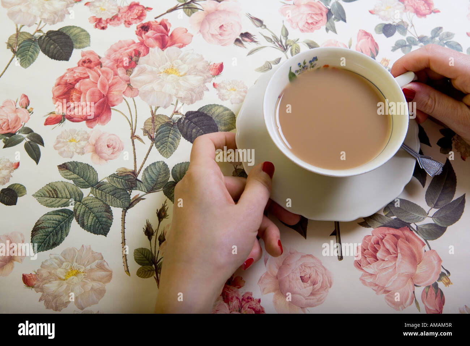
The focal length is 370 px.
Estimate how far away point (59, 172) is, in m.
0.316
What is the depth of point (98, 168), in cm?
31.6
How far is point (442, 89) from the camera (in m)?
0.322
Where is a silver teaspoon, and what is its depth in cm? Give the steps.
Pixel: (425, 161)
Endpoints: (401, 145), (440, 173)
Span in pixels = √((440 - 401)² + (173 - 145)²) = 48 px
True span ≈ 3.9 cm
Depth = focal length × true span / span in pixels = 370 × 3.9 / 48 = 30.1 cm
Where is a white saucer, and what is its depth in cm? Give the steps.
Pixel: (314, 185)
Endpoints: (235, 137), (393, 199)
Span in pixels = √((393 - 235)² + (199 - 137)²) = 170 px
True span ≈ 13.1 cm
Depth = focal length × true span / span in pixels = 370 × 13.1 / 170 = 28.5 cm
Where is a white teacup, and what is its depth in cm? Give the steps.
Pixel: (358, 68)
Endpoints: (267, 89), (415, 116)
Span in pixels = √((415 - 267)² + (116 - 89)²) = 150 px
True span ≈ 11.1 cm
Depth = focal length × true span / span in pixels = 370 × 11.1 / 150 = 27.4 cm
